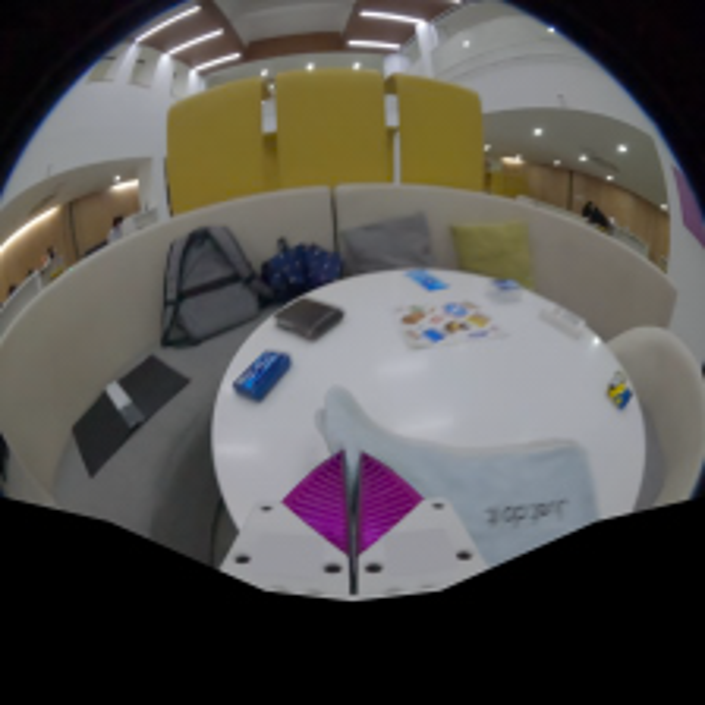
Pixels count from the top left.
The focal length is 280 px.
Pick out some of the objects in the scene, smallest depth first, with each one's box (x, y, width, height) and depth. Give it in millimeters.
blue package: [233, 352, 57, 51], 390 mm
colorful sticker sheet: [397, 302, 110, 47], 532 mm
blue package: [406, 271, 41, 19], 692 mm
gray backpack: [161, 227, 110, 119], 948 mm
dark blue bag: [261, 239, 82, 63], 1090 mm
yellow-green pillow: [450, 220, 85, 70], 1102 mm
gray pillow: [340, 214, 94, 60], 1158 mm

